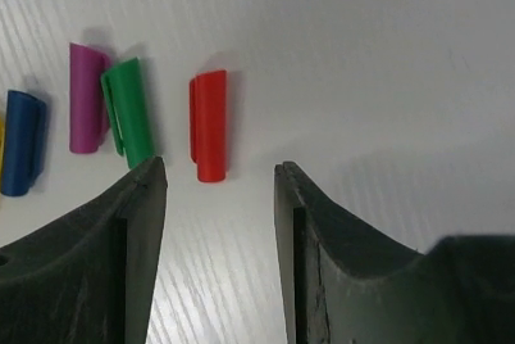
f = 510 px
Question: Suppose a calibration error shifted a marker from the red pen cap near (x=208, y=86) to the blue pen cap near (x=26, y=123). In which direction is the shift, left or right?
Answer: left

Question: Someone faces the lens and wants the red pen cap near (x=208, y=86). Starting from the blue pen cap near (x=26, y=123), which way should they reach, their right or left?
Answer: left

